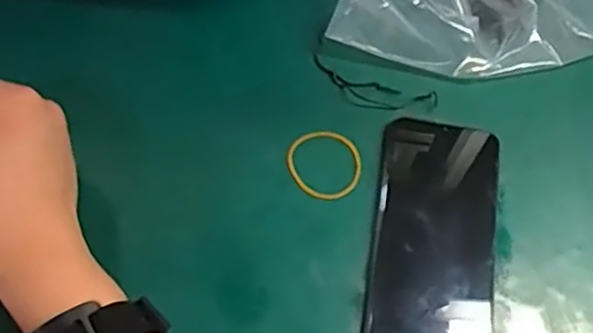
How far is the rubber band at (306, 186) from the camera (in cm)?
43.5
